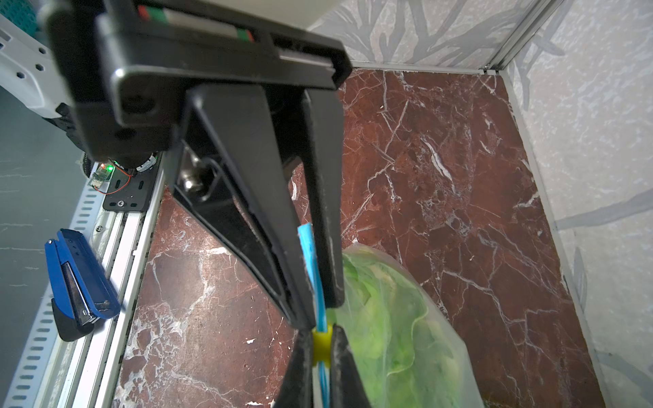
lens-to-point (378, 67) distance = 0.523 m
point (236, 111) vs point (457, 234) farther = point (457, 234)
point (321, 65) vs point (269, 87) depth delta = 0.027 m
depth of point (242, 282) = 0.367 m
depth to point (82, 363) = 0.326 m
